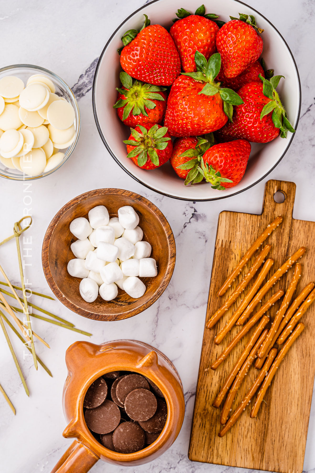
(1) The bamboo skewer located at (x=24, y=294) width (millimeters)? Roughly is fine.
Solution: 8 mm
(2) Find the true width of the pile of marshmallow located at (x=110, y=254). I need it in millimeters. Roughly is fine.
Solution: 64 mm
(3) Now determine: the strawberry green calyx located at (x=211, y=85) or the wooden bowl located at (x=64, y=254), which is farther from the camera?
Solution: the wooden bowl
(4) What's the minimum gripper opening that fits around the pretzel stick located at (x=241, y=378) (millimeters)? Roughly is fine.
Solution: 5 mm
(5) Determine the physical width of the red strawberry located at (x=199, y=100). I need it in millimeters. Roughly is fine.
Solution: 39 mm
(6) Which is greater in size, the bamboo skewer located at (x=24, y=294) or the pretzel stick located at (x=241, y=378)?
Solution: the bamboo skewer
